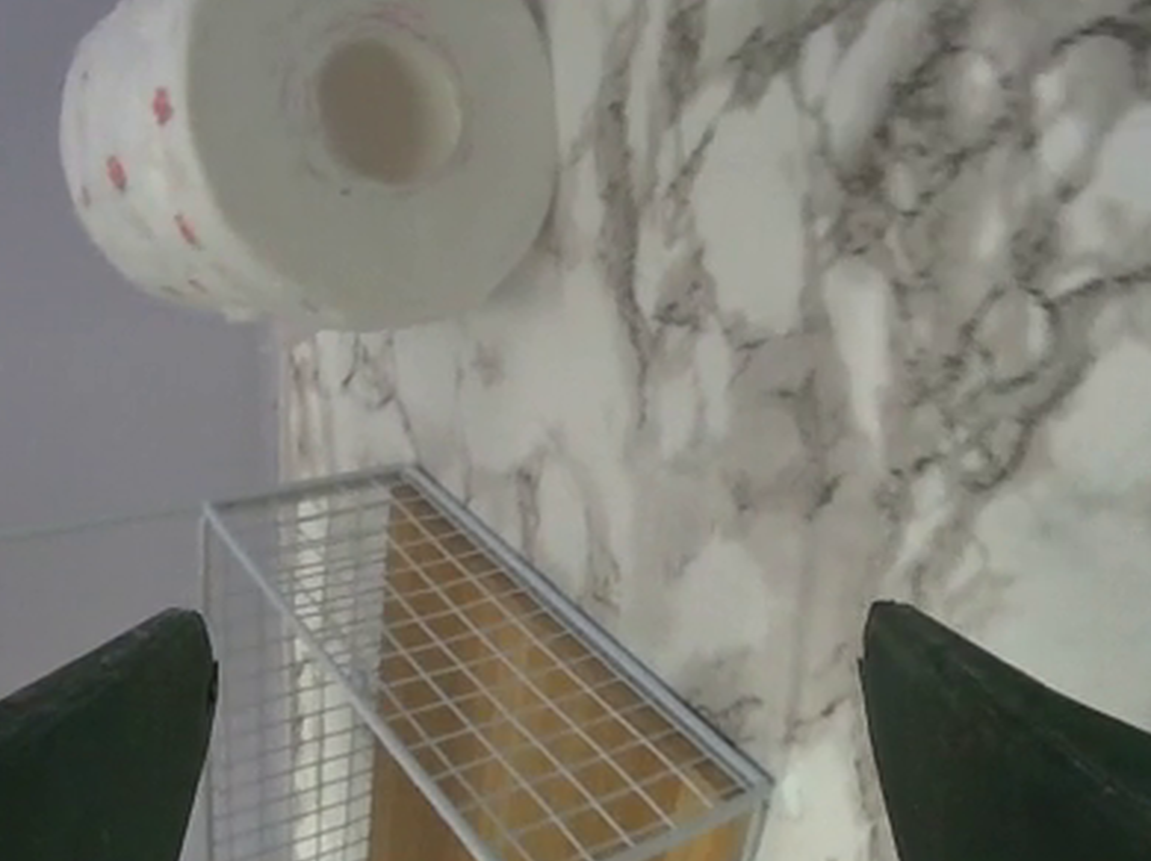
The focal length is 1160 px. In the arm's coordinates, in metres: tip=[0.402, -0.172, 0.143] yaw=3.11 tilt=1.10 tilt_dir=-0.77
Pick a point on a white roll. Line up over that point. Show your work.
White roll: at (308, 122)
Going straight down, the gripper lands at: (1099, 490)
Offset right in the image ≈ -0.167 m
Offset up in the image ≈ 0.076 m
Image right, in the arm's axes = (cos(yaw), sin(yaw)) = (cos(3.11), sin(3.11)) = (-1.000, 0.032)
Image up, in the arm's axes = (-sin(yaw), cos(yaw)) = (-0.032, -1.000)
Move = offset right * image right + offset up * image up = -0.167 * (-1.000, 0.032) + 0.076 * (-0.032, -1.000) = (0.165, -0.081) m
Goal = tip + move = (0.402, -0.172) + (0.165, -0.081) = (0.567, -0.253) m
Distance to move = sqrt(0.165^2 + (-0.081)^2) = 0.184 m
Lined up before moving (within 0.02 m)? 0.184 >= 0.02, so no
